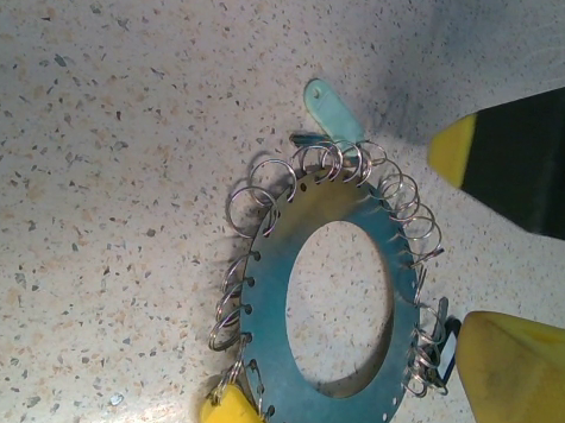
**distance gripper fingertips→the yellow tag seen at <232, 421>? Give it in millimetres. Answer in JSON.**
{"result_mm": 122}

